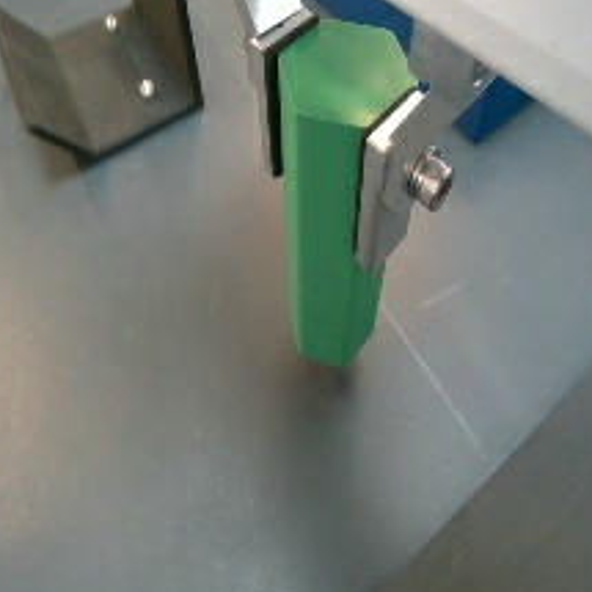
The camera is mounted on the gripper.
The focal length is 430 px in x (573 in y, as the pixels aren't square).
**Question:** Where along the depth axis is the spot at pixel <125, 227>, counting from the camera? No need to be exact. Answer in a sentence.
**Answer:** Judging by eye, the spot at pixel <125, 227> is 0.26 meters from the camera.

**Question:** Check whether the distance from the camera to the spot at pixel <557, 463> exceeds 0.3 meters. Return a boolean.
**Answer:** False

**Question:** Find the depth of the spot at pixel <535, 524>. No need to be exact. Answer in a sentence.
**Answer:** Relative to the camera, the spot at pixel <535, 524> sits at a depth of 0.15 meters.

